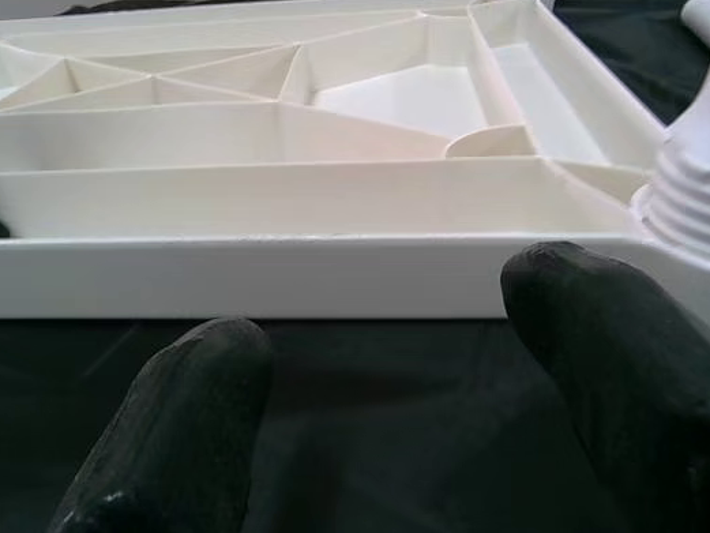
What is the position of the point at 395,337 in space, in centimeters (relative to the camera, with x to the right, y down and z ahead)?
(1.1, 1.9, 15.2)

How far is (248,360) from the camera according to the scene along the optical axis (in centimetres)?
8.3

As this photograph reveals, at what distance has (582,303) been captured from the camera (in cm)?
7.8

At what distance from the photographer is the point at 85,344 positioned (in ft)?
0.501

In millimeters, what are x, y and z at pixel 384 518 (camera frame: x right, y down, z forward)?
(6, 52, 115)

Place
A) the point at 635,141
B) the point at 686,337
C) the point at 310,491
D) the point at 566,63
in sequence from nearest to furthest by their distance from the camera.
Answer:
the point at 686,337 < the point at 310,491 < the point at 635,141 < the point at 566,63

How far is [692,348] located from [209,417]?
0.192 feet

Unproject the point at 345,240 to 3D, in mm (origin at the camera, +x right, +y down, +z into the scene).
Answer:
(-2, -6, 136)

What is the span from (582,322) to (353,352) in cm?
8.1

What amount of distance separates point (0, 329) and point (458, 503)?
137 millimetres

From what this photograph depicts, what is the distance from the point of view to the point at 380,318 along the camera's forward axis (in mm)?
154

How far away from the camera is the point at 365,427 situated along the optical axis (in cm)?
13.2

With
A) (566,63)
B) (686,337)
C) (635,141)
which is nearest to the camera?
(686,337)

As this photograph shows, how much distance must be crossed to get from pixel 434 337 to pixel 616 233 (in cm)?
5.2

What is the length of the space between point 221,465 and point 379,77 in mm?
275

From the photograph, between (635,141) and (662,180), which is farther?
(635,141)

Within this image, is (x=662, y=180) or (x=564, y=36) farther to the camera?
(x=564, y=36)

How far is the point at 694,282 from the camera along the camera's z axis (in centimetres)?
12.8

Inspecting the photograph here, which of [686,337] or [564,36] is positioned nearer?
[686,337]

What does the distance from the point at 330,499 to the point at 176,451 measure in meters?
0.064

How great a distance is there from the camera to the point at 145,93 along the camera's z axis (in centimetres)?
24.0

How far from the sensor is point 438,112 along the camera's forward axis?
0.881 ft

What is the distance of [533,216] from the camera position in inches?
6.35
